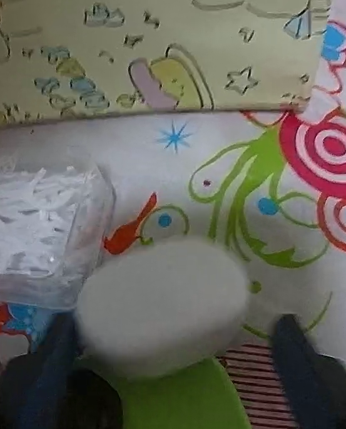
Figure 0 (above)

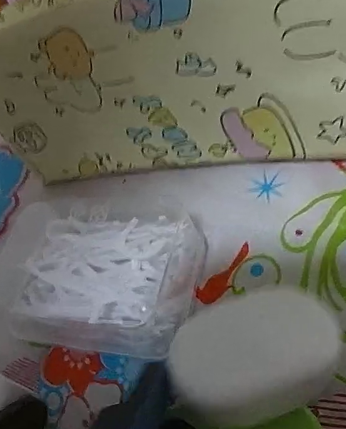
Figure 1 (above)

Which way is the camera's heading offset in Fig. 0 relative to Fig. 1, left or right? right
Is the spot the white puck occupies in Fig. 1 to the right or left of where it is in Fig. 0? right
